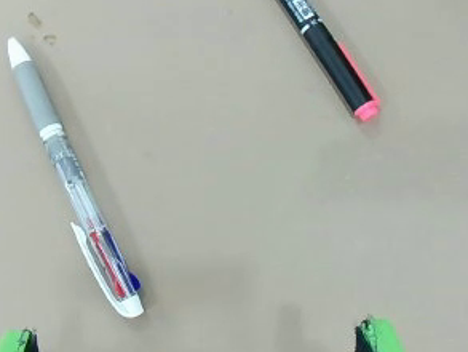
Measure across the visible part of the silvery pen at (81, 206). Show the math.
Physical size ≈ 13.7 cm
Opposite edges: (7, 50), (134, 318)
Apparent size = sqrt((134 - 7)^2 + (318 - 50)^2) = 297 px
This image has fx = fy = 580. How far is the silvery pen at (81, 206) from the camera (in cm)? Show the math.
Depth = focal length * physical size / apparent size = 580 * 13.7 / 297 = 26.8 cm
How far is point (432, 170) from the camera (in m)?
0.237
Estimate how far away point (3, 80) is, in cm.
27.2
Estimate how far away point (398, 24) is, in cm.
24.7
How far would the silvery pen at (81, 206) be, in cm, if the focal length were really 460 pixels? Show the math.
Depth = focal length * physical size / apparent size = 460 * 13.7 / 297 = 21.2 cm
